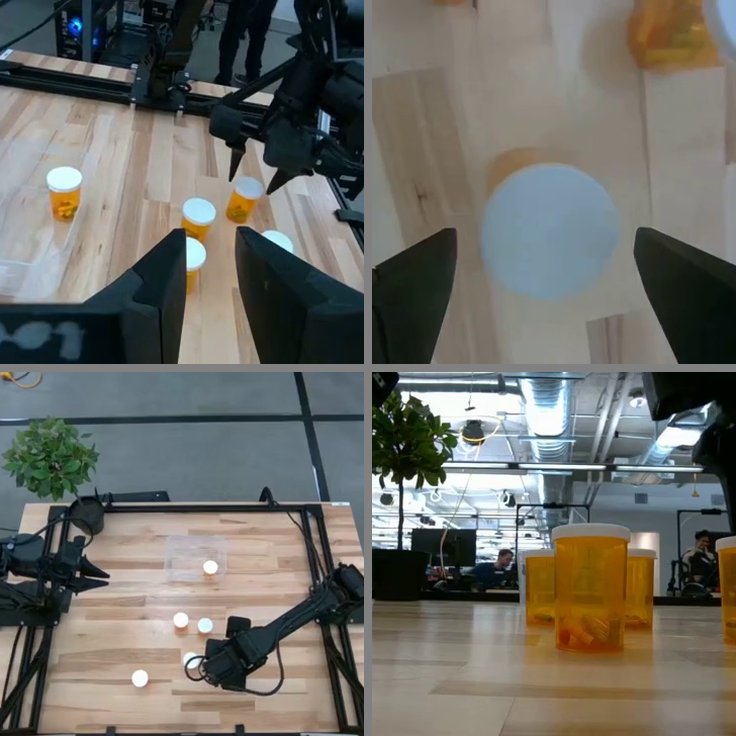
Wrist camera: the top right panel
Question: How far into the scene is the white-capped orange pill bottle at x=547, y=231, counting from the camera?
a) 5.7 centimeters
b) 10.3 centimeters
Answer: b)

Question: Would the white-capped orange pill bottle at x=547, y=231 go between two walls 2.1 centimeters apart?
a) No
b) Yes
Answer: a)

